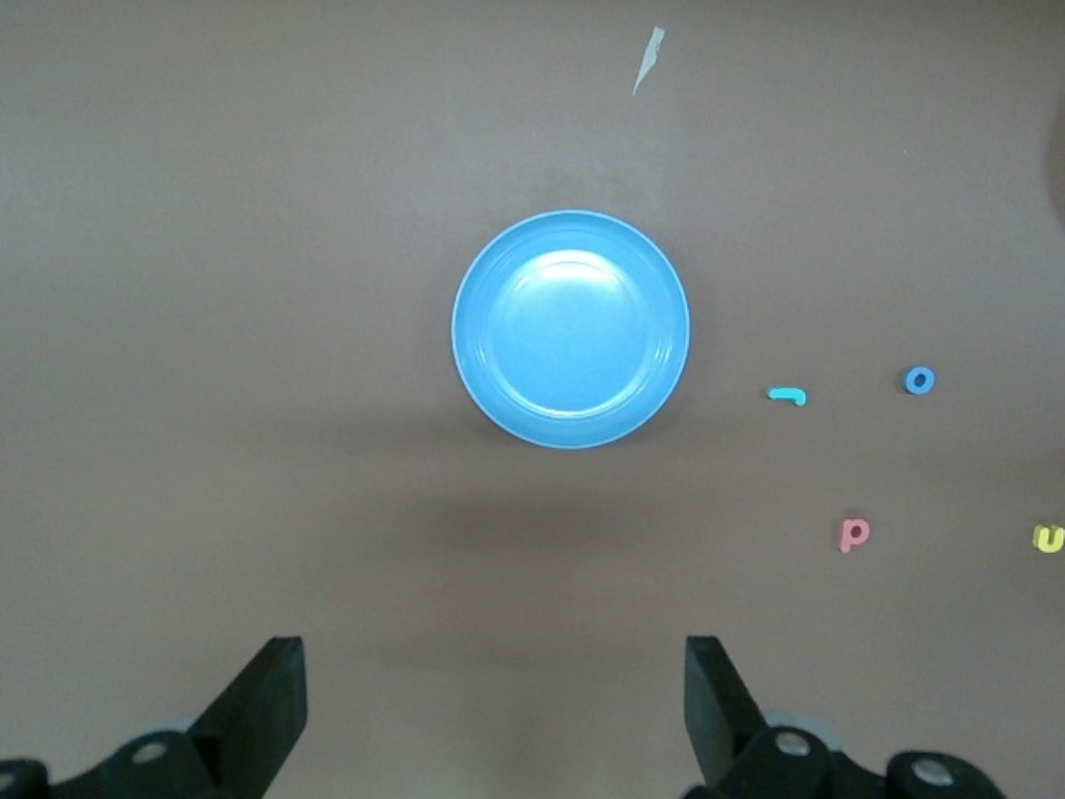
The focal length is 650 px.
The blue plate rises 0.02 meters from the tabletop.
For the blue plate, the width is 0.20 meters.
